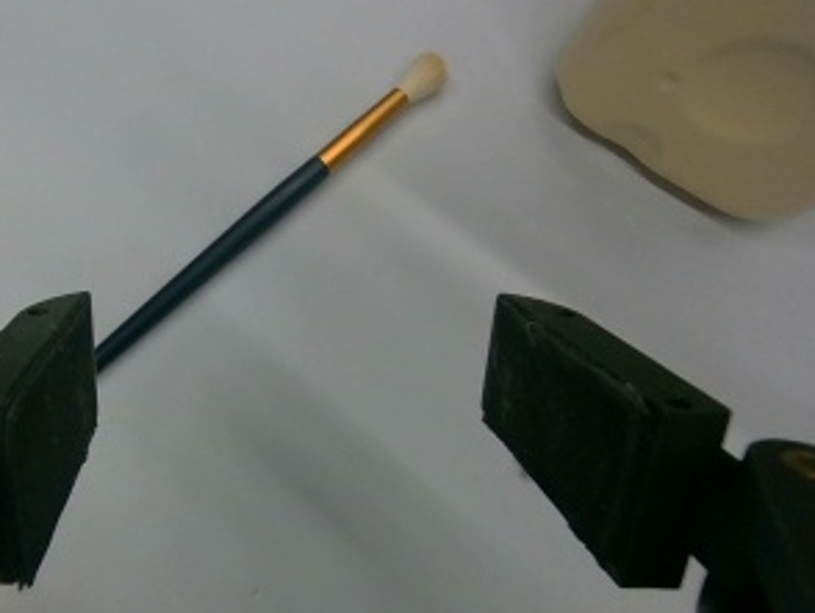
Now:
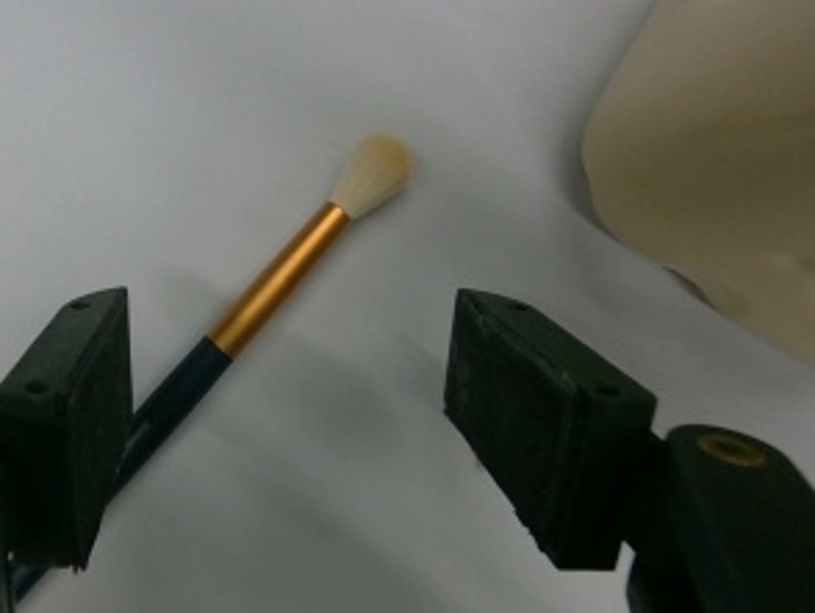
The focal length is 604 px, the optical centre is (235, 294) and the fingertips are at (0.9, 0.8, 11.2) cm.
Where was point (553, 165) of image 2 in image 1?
[537, 87]
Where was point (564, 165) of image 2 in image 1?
[544, 85]
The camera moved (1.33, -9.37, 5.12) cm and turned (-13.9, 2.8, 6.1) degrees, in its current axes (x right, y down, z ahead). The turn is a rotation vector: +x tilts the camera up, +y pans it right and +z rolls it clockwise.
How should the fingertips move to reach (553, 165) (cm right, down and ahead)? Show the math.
Same point in image 1: (537, 87)
Lens distortion: small
Corrected for the turn = (537, 87) rotated by (13.9, -2.8, -6.1) degrees = (503, -122)
Parallax in y = -122 - 165 = -287 px
Pixels from centre = -122 - 294 = -416 px
Depth = (focal length × move down - pixels from centre × move ahead) / parallax = (604 × (-9.37) - (-416) × 5.12) / (-287) = (-5659.48 - (-2129.92)) / (-287) = -3529.56 / (-287) = 12.3 cm
Right of the camera = (x - centre x) × depth / focal length = (553 - 235) × 12.3 / 604 = 6.5 cm
Down from the camera = (y - centre y) × depth / focal length = (165 - 294) × 12.3 / 604 = -2.6 cm
From the fingertips = (right, down, depth) - fingertips = (6.5, -2.6, 12.3) - (0.9, 0.8, 11.2) = (5.6, -3.4, 1.1) cm
Between the fingers? no
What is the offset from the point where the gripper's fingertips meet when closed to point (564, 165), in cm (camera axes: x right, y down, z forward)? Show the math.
Same point in image 1: (544, 85)
Lens distortion: small
Corrected for the turn = (544, 85) rotated by (13.9, -2.8, -6.1) degrees = (511, -126)
Parallax in y = -126 - 165 = -291 px
Pixels from centre = -126 - 294 = -420 px
Depth = (focal length × move down - pixels from centre × move ahead) / parallax = (604 × (-9.37) - (-420) × 5.12) / (-291) = (-5659.48 - (-2150.4)) / (-291) = -3509.08 / (-291) = 12.1 cm
Right of the camera = (x - centre x) × depth / focal length = (564 - 235) × 12.1 / 604 = 6.6 cm
Down from the camera = (y - centre y) × depth / focal length = (165 - 294) × 12.1 / 604 = -2.6 cm
From the fingertips = (right, down, depth) - fingertips = (6.6, -2.6, 12.1) - (0.9, 0.8, 11.2) = (5.7, -3.4, 0.9) cm
Between the fingers? no
